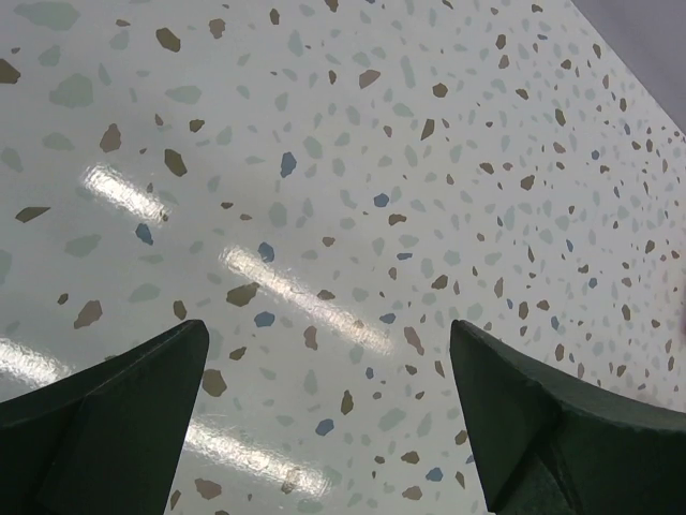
depth check: point (481, 435) vs point (610, 195), which is farther
The more distant is point (610, 195).

How far from the camera would you say point (338, 312) is in cm?
35 centimetres.

Pick the farther one: point (167, 387) or point (359, 118).
Farther: point (359, 118)

How far is point (642, 322) from where the picture was taken in cm?
Close to 52 centimetres.

